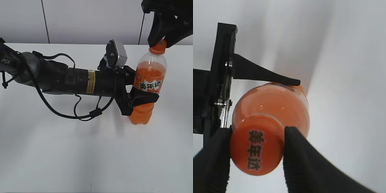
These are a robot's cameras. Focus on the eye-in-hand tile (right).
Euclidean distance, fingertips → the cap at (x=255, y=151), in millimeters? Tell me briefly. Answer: Distance from the claw tips to the cap at (x=255, y=151) is estimated at 6 mm.
